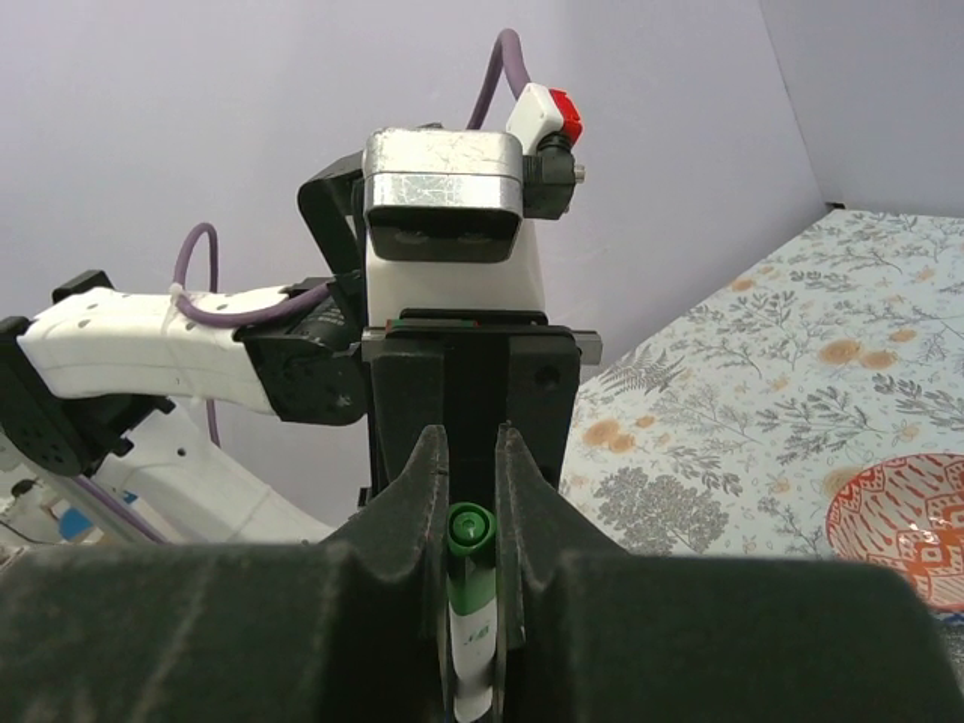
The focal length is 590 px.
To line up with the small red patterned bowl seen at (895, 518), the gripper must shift right.
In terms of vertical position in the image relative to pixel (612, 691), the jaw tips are further up.
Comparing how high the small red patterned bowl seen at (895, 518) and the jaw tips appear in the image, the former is lower.
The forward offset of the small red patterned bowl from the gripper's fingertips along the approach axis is 4.0 inches.
